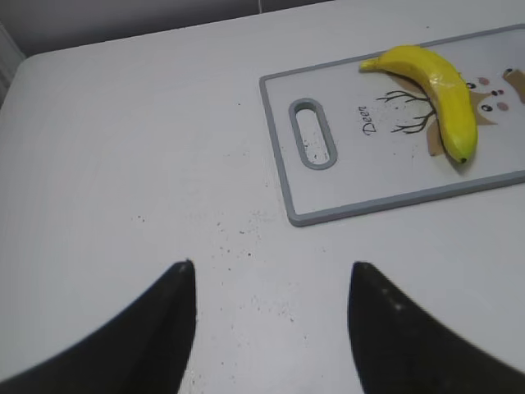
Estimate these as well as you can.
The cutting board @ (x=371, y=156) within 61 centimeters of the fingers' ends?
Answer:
yes
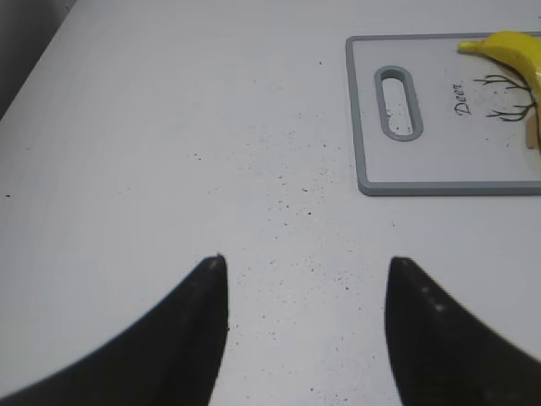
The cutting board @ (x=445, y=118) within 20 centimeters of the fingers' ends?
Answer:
no
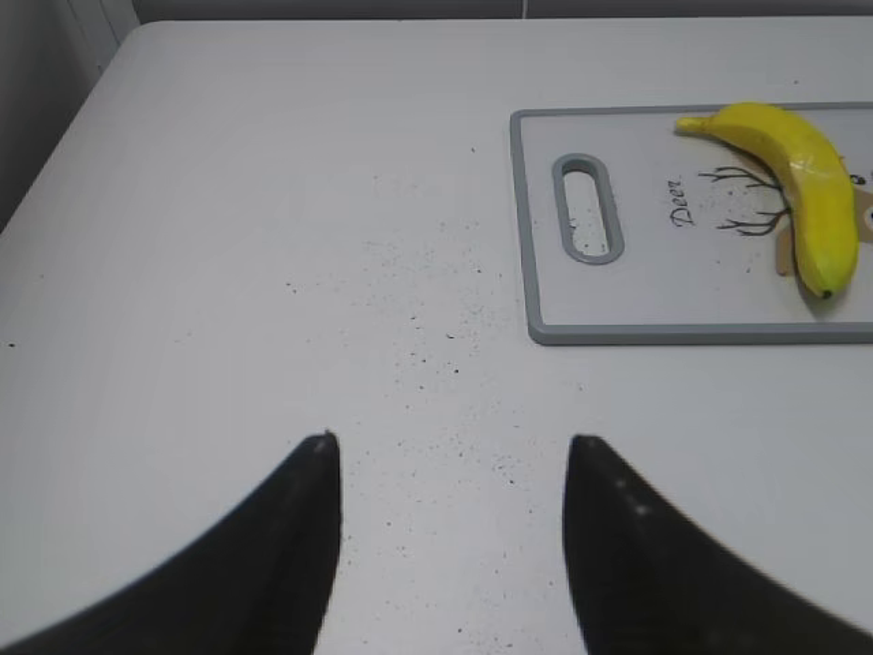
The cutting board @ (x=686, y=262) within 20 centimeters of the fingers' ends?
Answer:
no
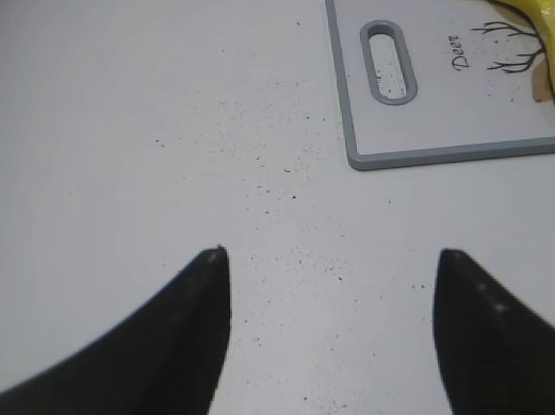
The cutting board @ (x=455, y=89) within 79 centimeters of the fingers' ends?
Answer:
yes
